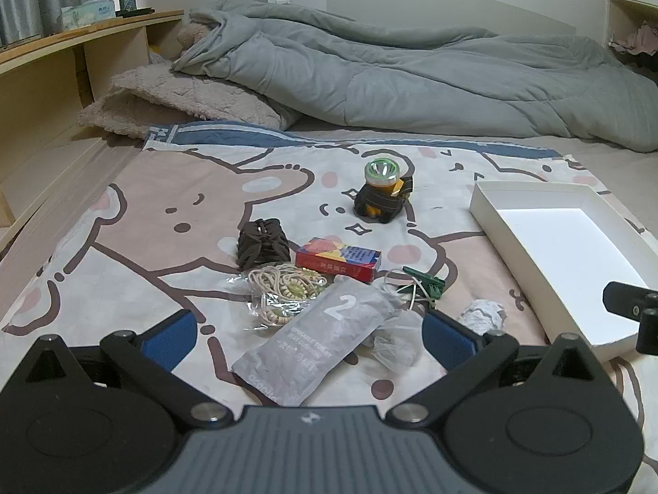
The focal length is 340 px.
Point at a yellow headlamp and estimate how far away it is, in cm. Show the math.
Position in the image: (384, 192)
Opposite edges: (374, 220), (394, 160)
Span in the image = √((394 - 374)² + (220 - 160)²) = 63 px
Real span ≈ 9.3 cm
Distance = focal length · real span / span in the image = 340 · 9.3 / 63 = 50.2 cm
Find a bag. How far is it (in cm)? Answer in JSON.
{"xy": [285, 287], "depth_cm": 34.4}
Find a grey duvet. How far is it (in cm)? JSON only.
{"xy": [402, 78], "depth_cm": 80.0}
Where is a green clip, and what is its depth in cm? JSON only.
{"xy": [424, 281], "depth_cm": 35.5}
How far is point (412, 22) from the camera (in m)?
1.09
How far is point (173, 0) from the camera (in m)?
1.05
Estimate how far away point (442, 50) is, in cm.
94.4
